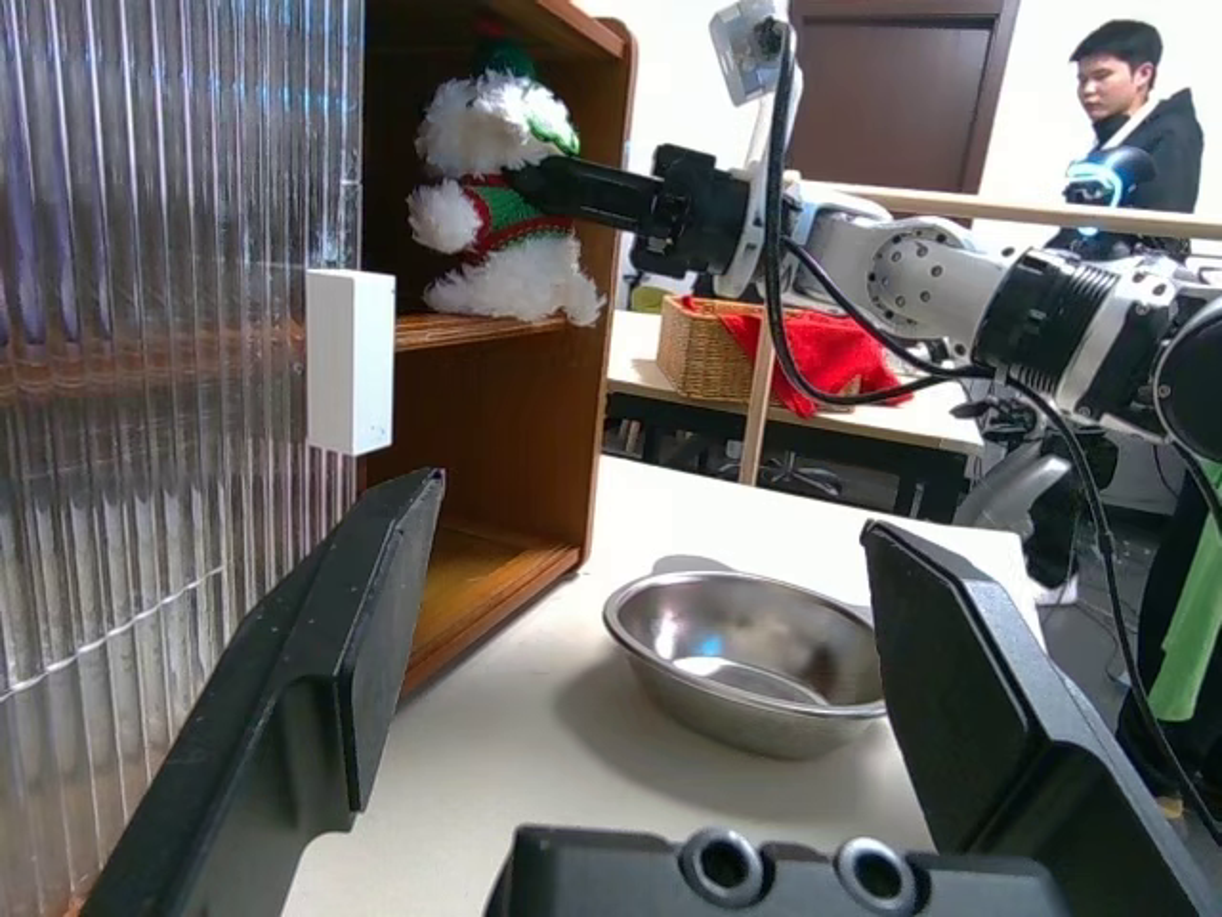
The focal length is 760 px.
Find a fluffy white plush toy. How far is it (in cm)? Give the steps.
Location: (489, 125)
Opposite edges: (478, 77), (514, 315)
Size in the image = √((514 - 478)² + (315 - 77)²) = 241 px
True size ≈ 11.0 cm
Depth = focal length · true size / size in the image = 760 · 11.0 / 241 = 34.7 cm
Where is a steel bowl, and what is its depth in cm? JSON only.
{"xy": [760, 663], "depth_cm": 40.7}
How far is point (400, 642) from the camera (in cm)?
8.6
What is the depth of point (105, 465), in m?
0.195
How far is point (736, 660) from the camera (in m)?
0.411
